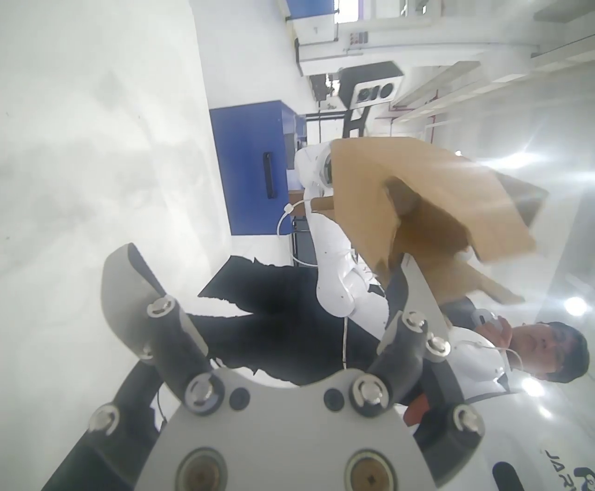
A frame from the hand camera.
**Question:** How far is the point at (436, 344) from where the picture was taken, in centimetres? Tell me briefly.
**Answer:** The camera sees the point at (436, 344) at a depth of 7.6 cm.

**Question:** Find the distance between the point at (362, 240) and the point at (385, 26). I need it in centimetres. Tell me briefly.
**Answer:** The straight-line distance between the point at (362, 240) and the point at (385, 26) is 635.6 cm.

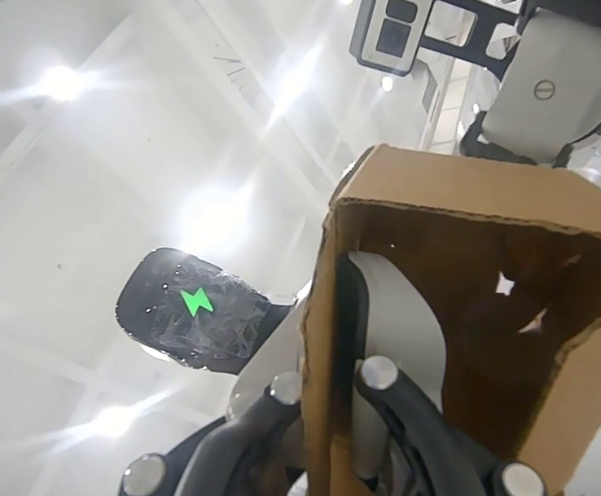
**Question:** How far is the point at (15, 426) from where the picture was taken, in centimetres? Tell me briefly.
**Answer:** The camera sees the point at (15, 426) at a depth of 326.4 cm.

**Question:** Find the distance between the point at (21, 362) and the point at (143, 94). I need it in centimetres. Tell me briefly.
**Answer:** The straight-line distance between the point at (21, 362) and the point at (143, 94) is 257.7 cm.

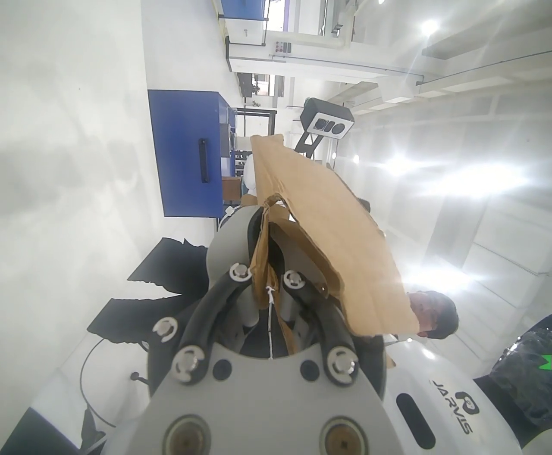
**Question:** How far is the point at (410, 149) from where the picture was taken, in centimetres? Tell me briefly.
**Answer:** The camera sees the point at (410, 149) at a depth of 464.9 cm.

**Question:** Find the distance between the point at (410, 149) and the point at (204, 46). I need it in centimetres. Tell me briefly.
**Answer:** The straight-line distance between the point at (410, 149) and the point at (204, 46) is 477.8 cm.

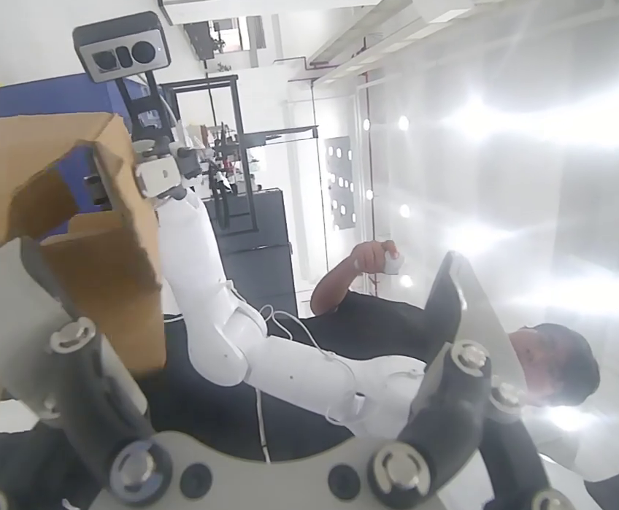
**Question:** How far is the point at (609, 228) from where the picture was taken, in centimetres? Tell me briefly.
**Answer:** The camera sees the point at (609, 228) at a depth of 432.0 cm.

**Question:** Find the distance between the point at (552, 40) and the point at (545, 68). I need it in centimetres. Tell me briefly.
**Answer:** The straight-line distance between the point at (552, 40) and the point at (545, 68) is 30.7 cm.

